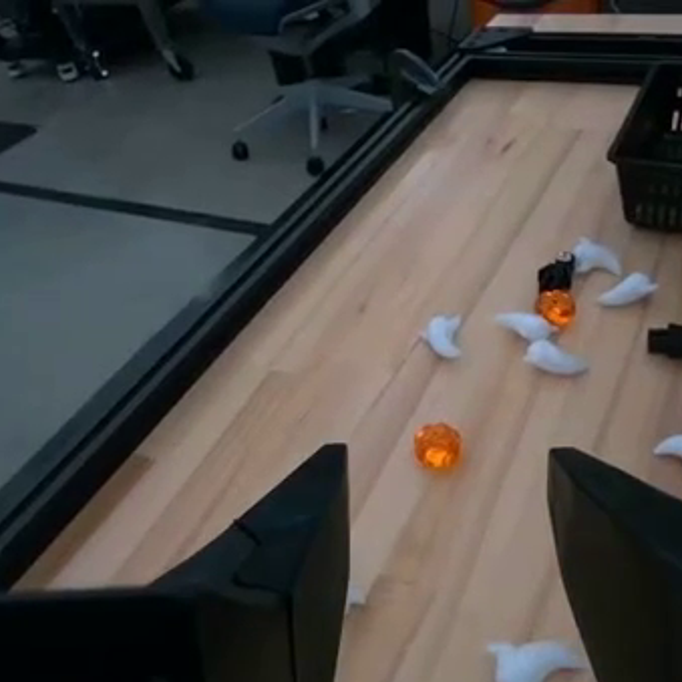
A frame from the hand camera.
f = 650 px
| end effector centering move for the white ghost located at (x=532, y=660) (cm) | right by 3; down by 13 |
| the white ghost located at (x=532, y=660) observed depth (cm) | 24 |
